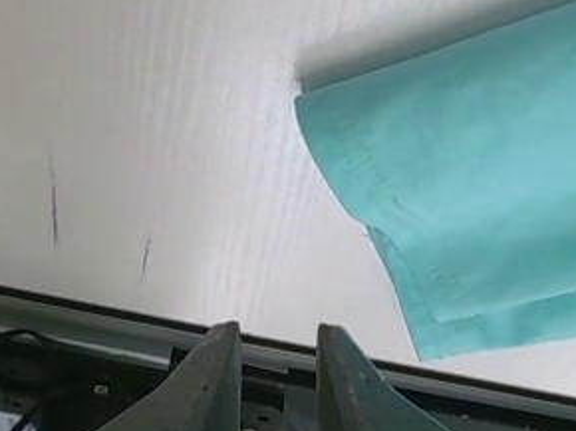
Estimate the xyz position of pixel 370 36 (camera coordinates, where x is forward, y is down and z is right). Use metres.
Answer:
(0.252, -0.057, 0.026)

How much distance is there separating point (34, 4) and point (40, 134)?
2.35 inches

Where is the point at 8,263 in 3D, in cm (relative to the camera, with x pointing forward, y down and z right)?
(36.7, 2.3, -13.2)

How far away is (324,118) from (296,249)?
0.287 feet

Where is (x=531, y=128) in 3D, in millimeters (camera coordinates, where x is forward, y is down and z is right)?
(258, -29, 80)

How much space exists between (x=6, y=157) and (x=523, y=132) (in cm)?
19.8

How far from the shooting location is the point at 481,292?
12.68 inches

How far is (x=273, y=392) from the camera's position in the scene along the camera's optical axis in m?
0.428

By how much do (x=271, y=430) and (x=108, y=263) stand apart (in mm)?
160

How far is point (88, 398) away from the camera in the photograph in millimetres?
406

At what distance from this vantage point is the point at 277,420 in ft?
1.461

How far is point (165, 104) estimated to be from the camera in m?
0.283

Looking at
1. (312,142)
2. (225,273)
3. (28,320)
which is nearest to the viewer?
(312,142)

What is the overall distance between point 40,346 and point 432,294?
0.217 m

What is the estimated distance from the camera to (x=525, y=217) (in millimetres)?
287

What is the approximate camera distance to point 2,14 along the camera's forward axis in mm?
261

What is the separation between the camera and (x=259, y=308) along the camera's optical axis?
14.68 inches

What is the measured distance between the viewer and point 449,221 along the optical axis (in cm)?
29.1

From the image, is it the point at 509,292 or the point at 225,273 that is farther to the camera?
the point at 225,273

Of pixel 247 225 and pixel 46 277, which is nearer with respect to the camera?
pixel 247 225

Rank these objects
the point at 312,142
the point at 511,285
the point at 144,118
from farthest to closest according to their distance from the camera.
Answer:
the point at 511,285 > the point at 144,118 > the point at 312,142

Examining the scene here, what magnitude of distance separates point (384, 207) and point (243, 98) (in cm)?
6.4

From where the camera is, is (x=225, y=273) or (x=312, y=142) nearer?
(x=312, y=142)
